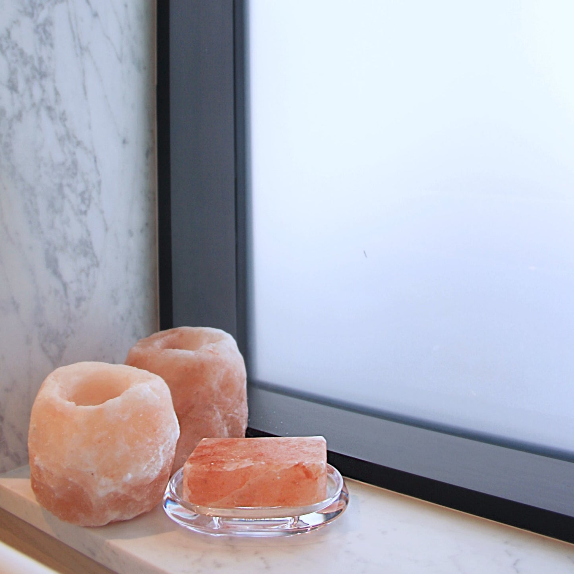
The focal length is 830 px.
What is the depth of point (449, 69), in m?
0.650
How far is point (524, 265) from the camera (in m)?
0.628
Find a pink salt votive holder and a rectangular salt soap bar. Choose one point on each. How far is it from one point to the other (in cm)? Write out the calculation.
Pink salt votive holder: at (101, 442), depth ≈ 53.5 cm
Rectangular salt soap bar: at (256, 472), depth ≈ 54.3 cm
Gap across the image ≈ 10.2 cm
Depth gap = 54.3 - 53.5 = 0.8 cm
Total distance = sqrt(gap across the image^2 + depth gap^2) = sqrt(10.2^2 + 0.8^2) = 10.2 cm
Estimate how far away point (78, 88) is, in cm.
69.2
